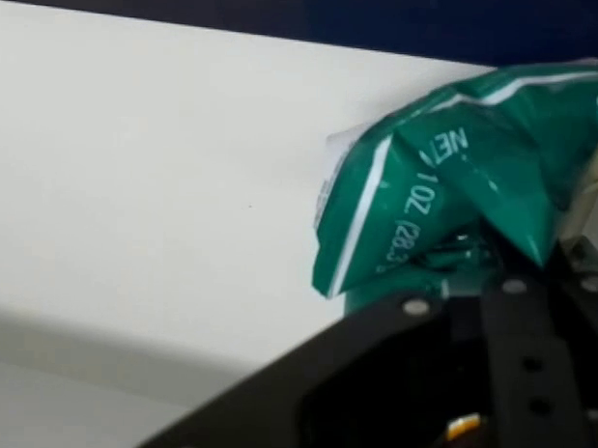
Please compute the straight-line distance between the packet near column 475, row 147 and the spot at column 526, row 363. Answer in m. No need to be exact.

0.05m

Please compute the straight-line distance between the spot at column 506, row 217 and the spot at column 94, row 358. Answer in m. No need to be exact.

0.36m

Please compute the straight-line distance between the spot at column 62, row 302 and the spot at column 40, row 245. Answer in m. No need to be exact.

0.05m

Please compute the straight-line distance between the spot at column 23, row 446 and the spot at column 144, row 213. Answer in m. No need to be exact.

0.22m

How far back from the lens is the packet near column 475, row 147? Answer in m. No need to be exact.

0.13m

